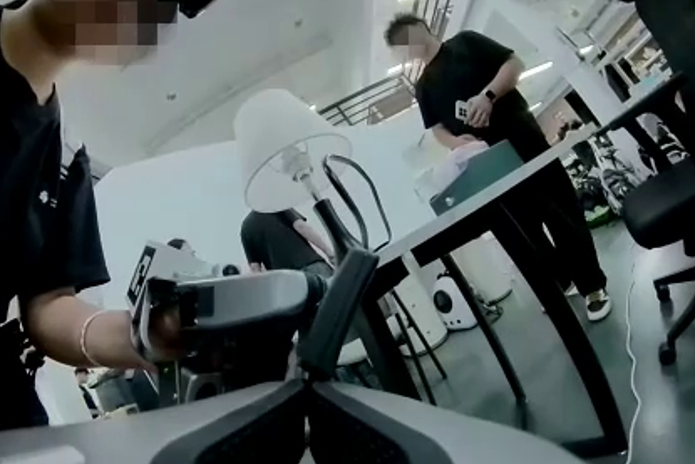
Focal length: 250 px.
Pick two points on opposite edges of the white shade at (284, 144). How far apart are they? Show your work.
Physical size ≈ 17.7 cm
Edges: (244, 195), (312, 111)
Apparent size = √((312 − 244)² + (195 − 111)²) = 108 px
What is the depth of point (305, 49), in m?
4.919
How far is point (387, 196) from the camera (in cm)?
235.2
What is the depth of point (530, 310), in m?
1.292
